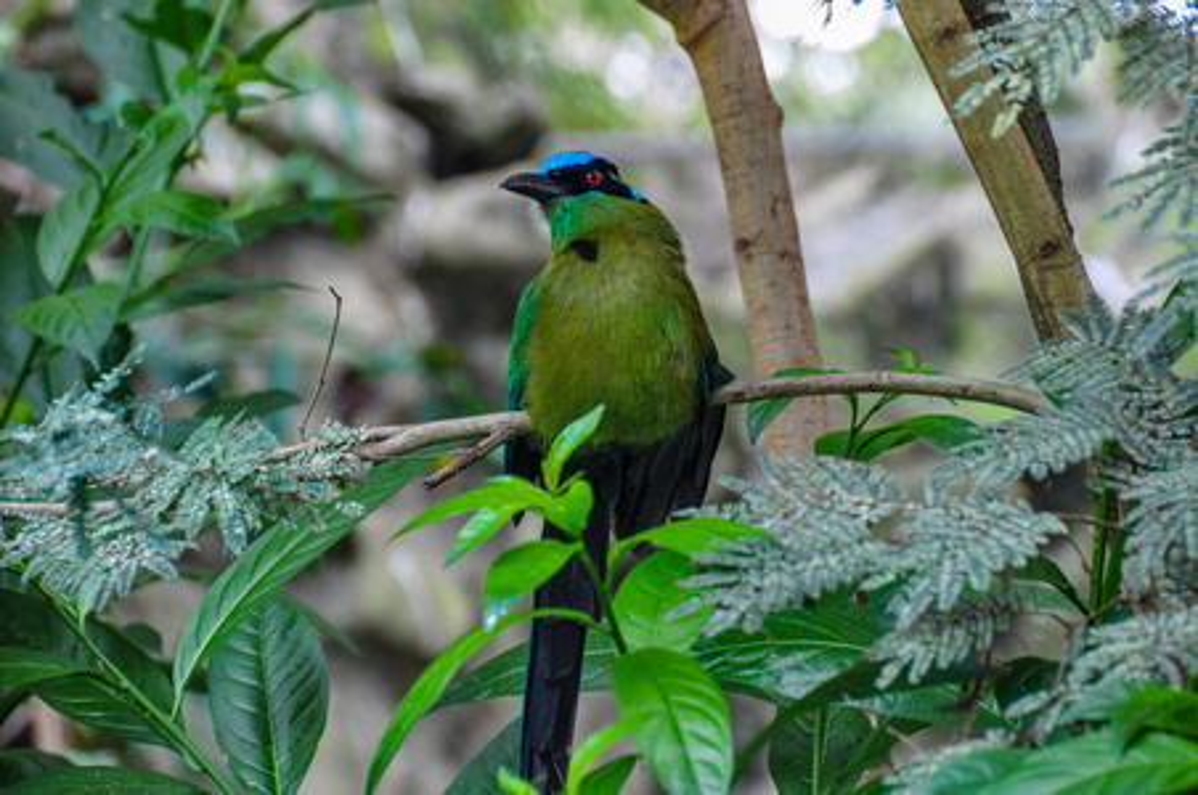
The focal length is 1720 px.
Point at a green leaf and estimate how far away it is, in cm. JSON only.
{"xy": [279, 563], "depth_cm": 103.6}
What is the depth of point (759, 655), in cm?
95.2
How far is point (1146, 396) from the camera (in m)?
0.89
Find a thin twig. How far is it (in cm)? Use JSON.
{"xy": [324, 367], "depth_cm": 102.8}
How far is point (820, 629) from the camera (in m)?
0.95
